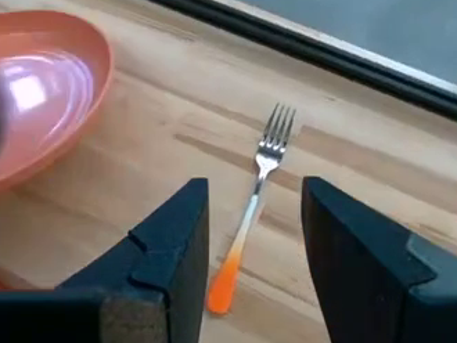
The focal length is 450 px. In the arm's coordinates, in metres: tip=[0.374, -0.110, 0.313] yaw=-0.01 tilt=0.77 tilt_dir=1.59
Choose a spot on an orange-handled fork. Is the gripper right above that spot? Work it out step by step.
Orange-handled fork: at (254, 194)
Going straight down, the gripper lands at: (239, 283)
Offset right in the picture: about 0.016 m
Offset up in the picture: about 0.082 m
Picture right, in the arm's axes = (cos(yaw), sin(yaw)) = (cos(-0.01), sin(-0.01)) = (1.000, -0.010)
Picture up, in the arm's axes = (-sin(yaw), cos(yaw)) = (0.010, 1.000)
Move = offset right * picture right + offset up * picture up = 0.016 * (1.000, -0.010) + 0.082 * (0.010, 1.000) = (0.017, 0.082) m
Target = tip + move = (0.374, -0.110) + (0.017, 0.082) = (0.391, -0.028) m
Distance to move = sqrt(0.017^2 + 0.082^2) = 0.084 m
Lined up (within 0.02 m)? 0.084 >= 0.02, so no
